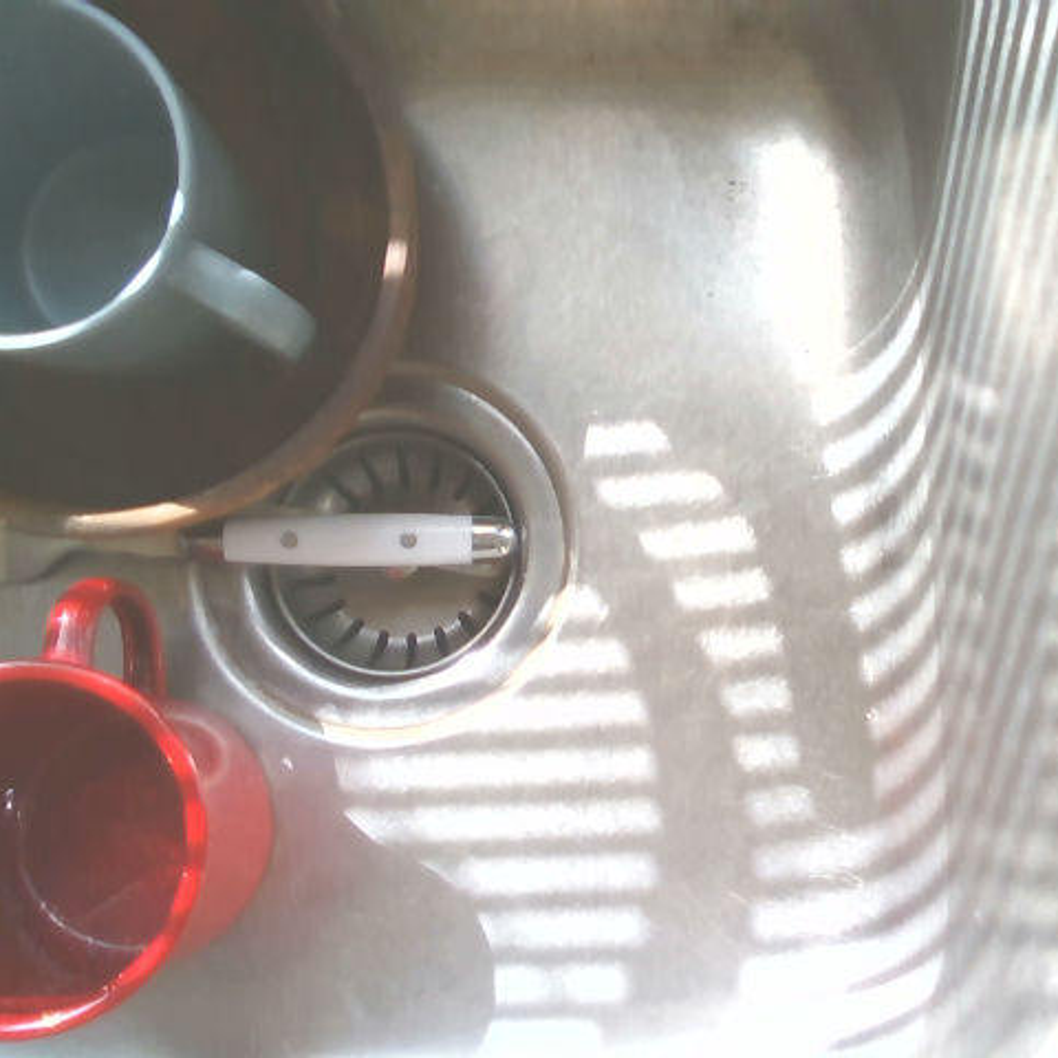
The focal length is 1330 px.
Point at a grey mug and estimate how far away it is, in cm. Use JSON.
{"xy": [89, 188], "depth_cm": 40.6}
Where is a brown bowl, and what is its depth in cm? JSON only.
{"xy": [355, 287], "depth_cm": 38.3}
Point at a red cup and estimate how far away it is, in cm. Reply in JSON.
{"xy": [89, 847], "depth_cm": 40.2}
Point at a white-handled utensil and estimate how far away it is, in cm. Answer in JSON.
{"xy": [355, 538], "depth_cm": 40.2}
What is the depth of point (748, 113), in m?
0.41
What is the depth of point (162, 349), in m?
0.35
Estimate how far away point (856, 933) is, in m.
0.39
